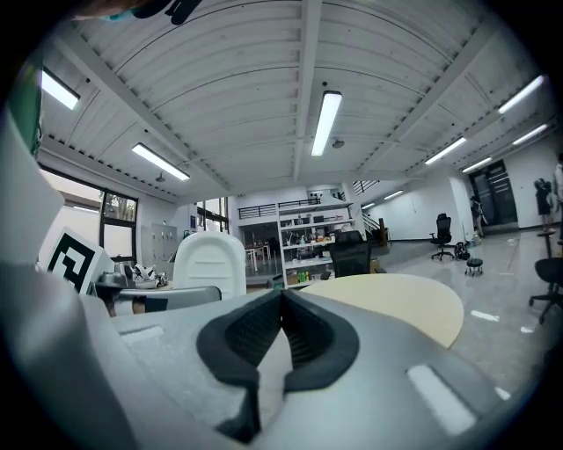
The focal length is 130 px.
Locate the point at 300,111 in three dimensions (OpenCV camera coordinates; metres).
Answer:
(0.211, -1.450, 1.387)

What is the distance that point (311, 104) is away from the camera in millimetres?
1403

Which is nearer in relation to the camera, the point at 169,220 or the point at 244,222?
the point at 169,220

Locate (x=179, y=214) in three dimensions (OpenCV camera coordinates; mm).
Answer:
(-3447, -310, 3735)

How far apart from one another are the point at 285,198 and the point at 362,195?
3.27 metres

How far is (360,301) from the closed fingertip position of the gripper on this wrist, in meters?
0.80

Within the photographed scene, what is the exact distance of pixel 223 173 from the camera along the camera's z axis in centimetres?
285.3

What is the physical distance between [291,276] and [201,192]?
133.37 inches

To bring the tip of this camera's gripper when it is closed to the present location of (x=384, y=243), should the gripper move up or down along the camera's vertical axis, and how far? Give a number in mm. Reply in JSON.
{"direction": "down", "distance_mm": 741}

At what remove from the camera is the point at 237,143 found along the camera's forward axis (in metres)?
2.01

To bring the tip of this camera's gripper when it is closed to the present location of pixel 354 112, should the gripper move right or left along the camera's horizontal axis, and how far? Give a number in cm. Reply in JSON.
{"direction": "right", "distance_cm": 106.5}

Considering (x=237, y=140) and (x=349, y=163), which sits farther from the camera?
(x=349, y=163)

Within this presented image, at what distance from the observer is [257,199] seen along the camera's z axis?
5098 mm

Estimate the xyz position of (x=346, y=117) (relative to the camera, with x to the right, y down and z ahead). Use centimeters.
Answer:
(97.3, -167.5, 162.6)

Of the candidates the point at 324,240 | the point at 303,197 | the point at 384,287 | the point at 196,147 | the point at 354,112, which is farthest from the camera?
the point at 303,197

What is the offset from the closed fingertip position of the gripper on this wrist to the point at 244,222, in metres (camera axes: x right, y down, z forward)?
(-1.543, -0.108, 4.934)

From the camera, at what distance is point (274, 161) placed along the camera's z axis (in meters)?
2.73

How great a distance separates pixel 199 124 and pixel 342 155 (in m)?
2.85

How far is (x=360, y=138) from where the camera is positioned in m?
2.03

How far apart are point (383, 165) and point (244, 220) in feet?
16.64

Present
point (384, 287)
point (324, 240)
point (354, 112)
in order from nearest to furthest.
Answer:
point (384, 287)
point (354, 112)
point (324, 240)

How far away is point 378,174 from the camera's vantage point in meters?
3.45

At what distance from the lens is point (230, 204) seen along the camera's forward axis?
4.93m

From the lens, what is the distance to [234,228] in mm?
5031

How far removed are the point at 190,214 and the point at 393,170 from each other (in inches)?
281.03

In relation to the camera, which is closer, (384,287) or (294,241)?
(384,287)

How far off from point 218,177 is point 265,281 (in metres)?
2.77
